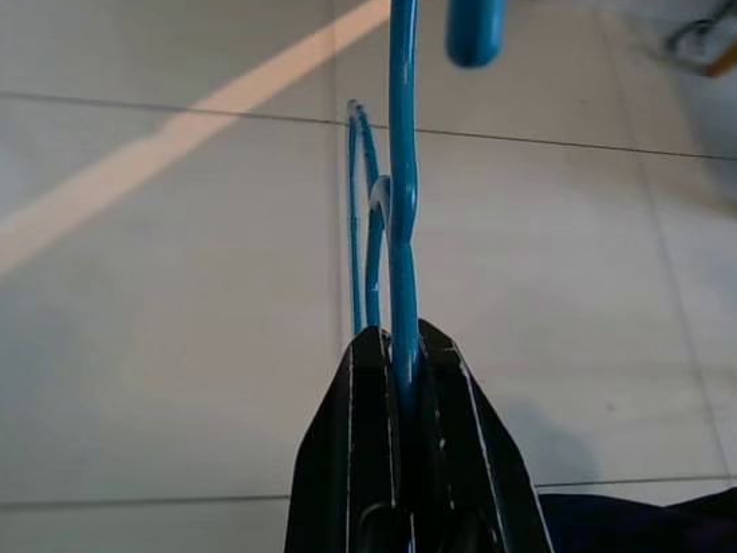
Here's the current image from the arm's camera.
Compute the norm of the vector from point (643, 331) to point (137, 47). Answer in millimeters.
around 950mm
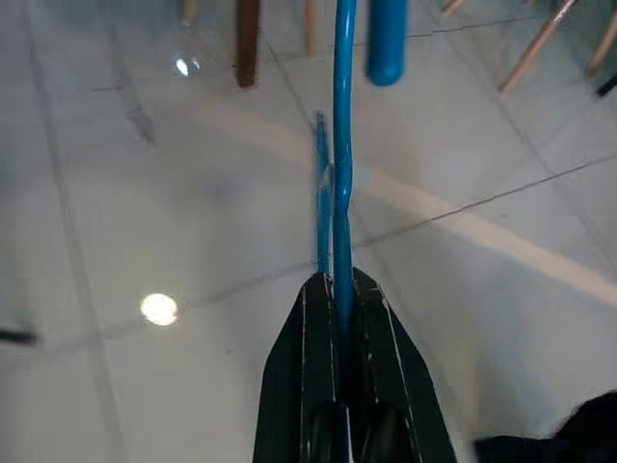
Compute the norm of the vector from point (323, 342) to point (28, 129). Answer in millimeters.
around 1027mm
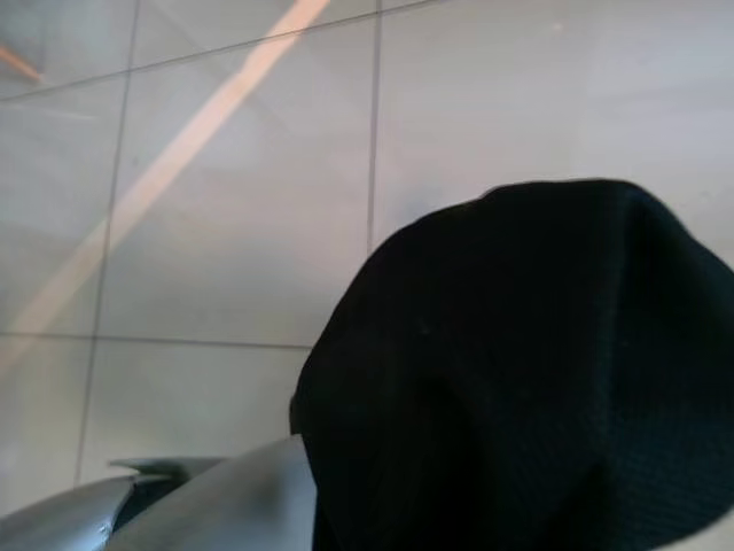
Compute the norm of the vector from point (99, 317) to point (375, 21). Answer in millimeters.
around 825mm
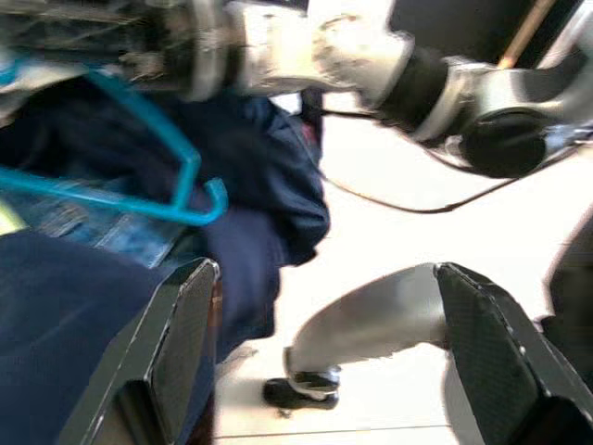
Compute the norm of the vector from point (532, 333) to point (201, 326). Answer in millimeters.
around 76mm
